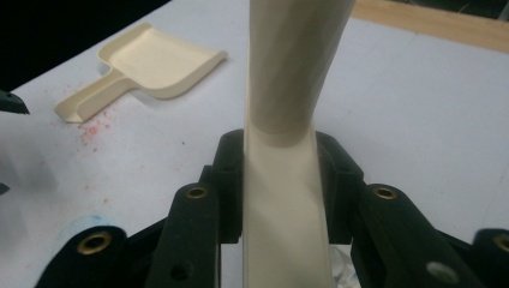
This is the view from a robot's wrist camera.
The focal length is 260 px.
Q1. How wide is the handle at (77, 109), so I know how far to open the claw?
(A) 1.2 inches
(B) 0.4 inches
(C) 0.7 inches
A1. (A) 1.2 inches

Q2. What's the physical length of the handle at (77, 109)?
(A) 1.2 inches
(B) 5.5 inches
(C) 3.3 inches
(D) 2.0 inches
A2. (C) 3.3 inches

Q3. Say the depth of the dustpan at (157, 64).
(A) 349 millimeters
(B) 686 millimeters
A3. (A) 349 millimeters

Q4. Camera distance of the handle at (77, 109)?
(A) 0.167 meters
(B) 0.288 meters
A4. (B) 0.288 meters

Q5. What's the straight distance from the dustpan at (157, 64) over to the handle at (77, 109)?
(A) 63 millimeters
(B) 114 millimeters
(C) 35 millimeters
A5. (B) 114 millimeters

